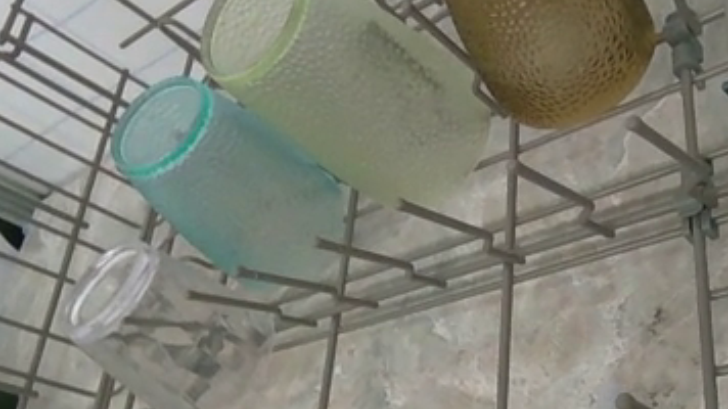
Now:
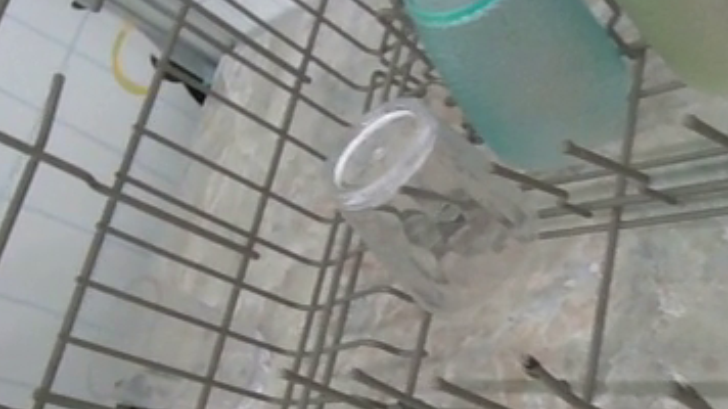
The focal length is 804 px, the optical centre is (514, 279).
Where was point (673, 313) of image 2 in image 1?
[397, 403]
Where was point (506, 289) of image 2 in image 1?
[269, 398]
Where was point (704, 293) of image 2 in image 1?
[419, 381]
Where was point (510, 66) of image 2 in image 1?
[213, 205]
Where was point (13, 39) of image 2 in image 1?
out of view
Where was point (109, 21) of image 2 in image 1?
out of view
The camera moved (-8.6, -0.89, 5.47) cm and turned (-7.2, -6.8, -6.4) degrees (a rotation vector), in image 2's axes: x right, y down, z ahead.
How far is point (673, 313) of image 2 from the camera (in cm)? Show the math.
In image 1: (397, 403)
Lens distortion: small
Corrected for the turn = (397, 403) rotated by (7.2, 6.8, 6.4) degrees = (487, 292)
Parallax in x = 487 - 673 = -186 px
Pixels from centre = 487 - 514 = -27 px
Depth = (focal length × move right - pixels from centre × move ahead) / parallax = (804 × (-8.6) - (-27) × 5.47) / (-186) = (-6914.4 - (-147.69)) / (-186) = -6766.71 / (-186) = 36.4 cm
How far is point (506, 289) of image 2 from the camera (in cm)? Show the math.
In image 1: (269, 398)
Lens distortion: small
Corrected for the turn = (269, 398) rotated by (7.2, 6.8, 6.4) degrees = (366, 273)
Parallax in x = 366 - 506 = -140 px
Pixels from centre = 366 - 514 = -148 px
Depth = (focal length × move right - pixels from centre × move ahead) / parallax = (804 × (-8.6) - (-148) × 5.47) / (-140) = (-6914.4 - (-809.56)) / (-140) = -6104.84 / (-140) = 43.6 cm
